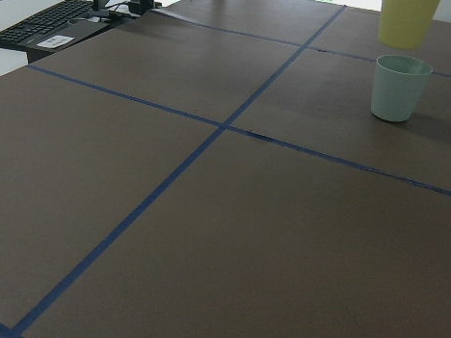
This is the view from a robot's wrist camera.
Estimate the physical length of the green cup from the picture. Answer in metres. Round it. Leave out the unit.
0.11

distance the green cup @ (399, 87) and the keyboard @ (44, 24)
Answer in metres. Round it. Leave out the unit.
0.92

